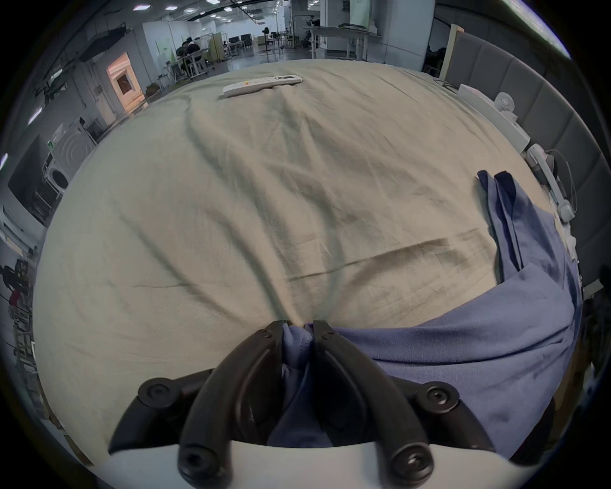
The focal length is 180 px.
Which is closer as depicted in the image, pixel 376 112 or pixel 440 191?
pixel 440 191

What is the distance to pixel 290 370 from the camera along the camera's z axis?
8.5 cm

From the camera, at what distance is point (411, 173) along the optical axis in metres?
0.135

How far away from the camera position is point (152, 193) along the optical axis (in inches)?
5.30

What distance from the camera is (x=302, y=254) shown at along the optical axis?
0.105 metres

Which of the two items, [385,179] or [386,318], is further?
[385,179]

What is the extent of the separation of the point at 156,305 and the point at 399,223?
176 mm

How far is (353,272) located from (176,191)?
6.34 inches

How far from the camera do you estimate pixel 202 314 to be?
0.090 m

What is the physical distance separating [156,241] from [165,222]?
0.68 inches

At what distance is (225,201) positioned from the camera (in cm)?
12.3

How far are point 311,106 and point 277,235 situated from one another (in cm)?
19.5

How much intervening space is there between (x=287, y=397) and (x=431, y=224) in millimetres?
150

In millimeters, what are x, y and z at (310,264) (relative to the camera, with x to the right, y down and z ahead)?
(3, 11, 103)

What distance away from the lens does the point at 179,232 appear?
0.113m

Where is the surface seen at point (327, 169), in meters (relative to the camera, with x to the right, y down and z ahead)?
(0.017, -0.060, 0.134)

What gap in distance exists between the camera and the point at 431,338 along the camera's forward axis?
0.083 metres

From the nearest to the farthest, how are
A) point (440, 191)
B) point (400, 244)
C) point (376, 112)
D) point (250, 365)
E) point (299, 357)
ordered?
point (250, 365), point (299, 357), point (400, 244), point (440, 191), point (376, 112)

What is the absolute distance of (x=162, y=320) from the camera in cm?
8.7

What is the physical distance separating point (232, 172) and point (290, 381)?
15.7 centimetres

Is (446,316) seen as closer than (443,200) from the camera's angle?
Yes

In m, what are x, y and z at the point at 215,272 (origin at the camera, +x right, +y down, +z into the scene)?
(-0.055, 0.017, 0.101)

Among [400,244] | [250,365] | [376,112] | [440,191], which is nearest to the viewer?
[250,365]
